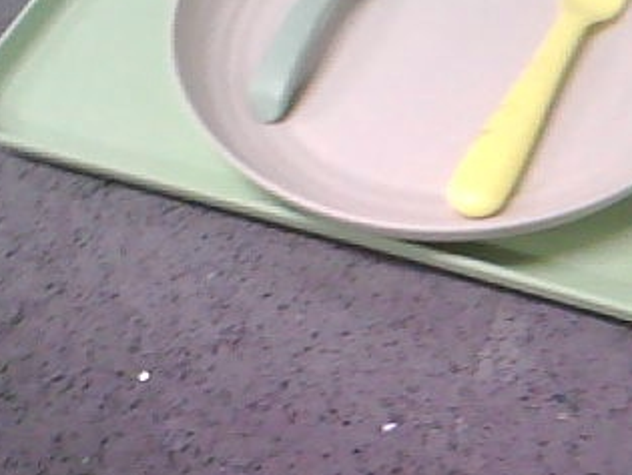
how far away is point (19, 439) from the camera in this shot
A rough figure will do.
339 mm
how far away is point (169, 423) from the camera in this shot
A rough figure will do.
334 mm
how far away is point (514, 161) from the camera in this shot
A rough figure will do.
359 mm
how far away is point (189, 181) from the camera in this shot
A rough figure will do.
390 mm
how far away is point (137, 19) from the camera in this shot
A rough figure will do.
452 mm
how far away is point (408, 201) from the camera in this shot
A rough figure will do.
370 mm
Camera-to-point (109, 147) range? A rough figure will do.
408 mm
what is distance between point (109, 147) and point (514, 161)
A rough figure will do.
164 mm
